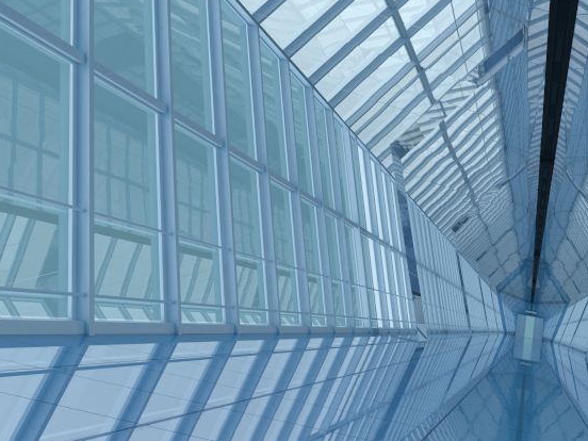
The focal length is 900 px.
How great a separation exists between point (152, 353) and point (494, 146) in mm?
10985

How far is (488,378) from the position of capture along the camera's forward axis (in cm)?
1192

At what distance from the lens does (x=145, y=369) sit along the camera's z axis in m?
6.13

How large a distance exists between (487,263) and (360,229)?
3758cm

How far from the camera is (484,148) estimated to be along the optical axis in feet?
57.6

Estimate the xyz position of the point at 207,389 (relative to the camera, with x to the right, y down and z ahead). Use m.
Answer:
(-0.49, 0.92, 5.67)

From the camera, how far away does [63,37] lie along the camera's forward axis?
38578 millimetres

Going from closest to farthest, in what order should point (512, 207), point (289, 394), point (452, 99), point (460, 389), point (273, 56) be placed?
point (289, 394)
point (460, 389)
point (452, 99)
point (512, 207)
point (273, 56)

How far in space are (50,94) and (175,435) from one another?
116ft

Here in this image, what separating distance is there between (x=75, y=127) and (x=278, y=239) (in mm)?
21513

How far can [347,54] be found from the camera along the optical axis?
548 inches

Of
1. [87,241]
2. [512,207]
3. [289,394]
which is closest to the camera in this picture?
[289,394]

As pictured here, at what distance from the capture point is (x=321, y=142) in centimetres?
3458

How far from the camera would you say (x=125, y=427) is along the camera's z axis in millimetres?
3953

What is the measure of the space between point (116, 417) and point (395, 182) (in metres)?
18.2

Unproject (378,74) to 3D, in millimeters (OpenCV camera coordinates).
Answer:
(1354, -2308, 14449)

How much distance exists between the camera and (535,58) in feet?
33.5

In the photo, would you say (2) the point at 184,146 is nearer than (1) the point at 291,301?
No

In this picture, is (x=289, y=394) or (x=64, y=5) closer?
(x=289, y=394)

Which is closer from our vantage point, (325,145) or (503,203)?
(503,203)

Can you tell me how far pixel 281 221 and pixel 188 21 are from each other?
1056 cm

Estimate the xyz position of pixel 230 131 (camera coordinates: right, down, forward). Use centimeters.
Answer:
(-220, -304, 3164)

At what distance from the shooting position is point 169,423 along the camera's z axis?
4.25 metres
